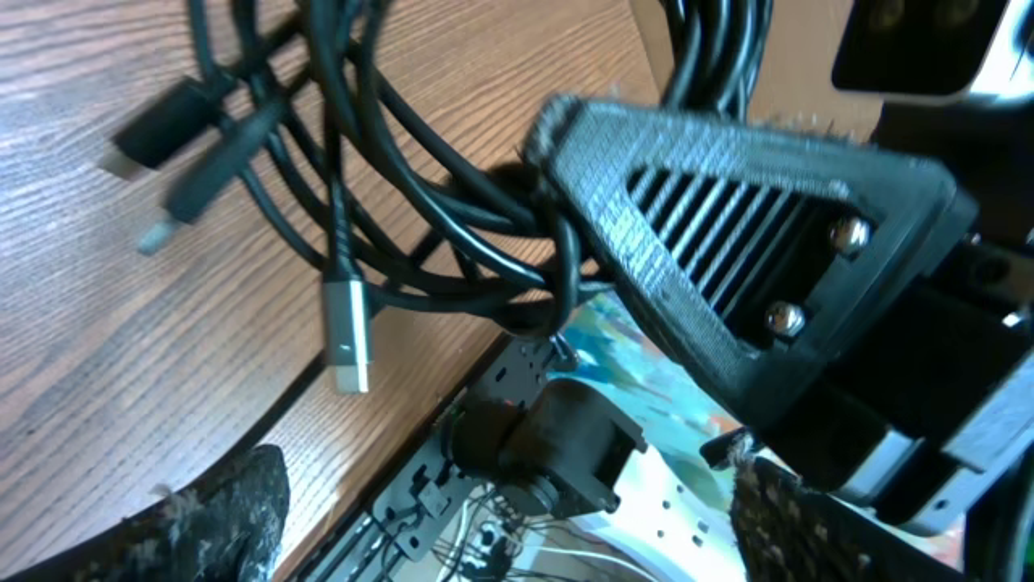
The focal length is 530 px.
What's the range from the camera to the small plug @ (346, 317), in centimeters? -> Approx. 12.6 cm
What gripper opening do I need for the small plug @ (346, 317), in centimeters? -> Approx. 1.0 cm
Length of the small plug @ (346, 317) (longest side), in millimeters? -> Approx. 28 mm
